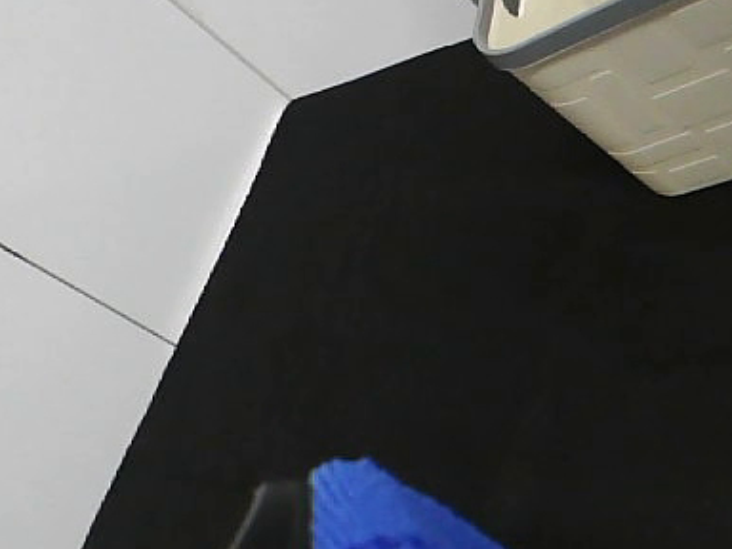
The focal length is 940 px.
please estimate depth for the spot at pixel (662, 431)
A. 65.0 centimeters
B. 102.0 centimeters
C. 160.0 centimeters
A

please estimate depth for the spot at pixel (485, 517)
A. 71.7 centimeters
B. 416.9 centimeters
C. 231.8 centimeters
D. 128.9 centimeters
A

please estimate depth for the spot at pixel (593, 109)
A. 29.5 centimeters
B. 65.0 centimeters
B

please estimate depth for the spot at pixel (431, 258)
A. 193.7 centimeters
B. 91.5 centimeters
B

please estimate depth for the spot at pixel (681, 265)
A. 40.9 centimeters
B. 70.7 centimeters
B

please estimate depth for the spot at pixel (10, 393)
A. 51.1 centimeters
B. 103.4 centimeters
B

